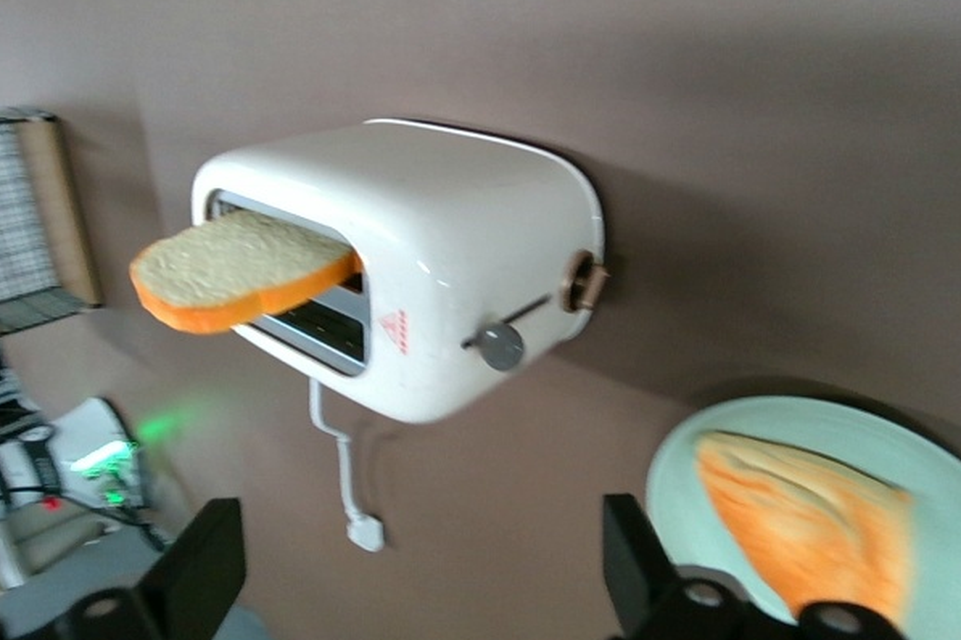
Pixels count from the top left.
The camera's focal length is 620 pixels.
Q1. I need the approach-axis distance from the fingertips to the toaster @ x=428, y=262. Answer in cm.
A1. Approx. 13.8 cm.

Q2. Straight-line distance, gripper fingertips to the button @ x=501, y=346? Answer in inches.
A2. Estimated at 5.5 in.

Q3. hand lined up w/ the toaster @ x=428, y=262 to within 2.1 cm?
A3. no

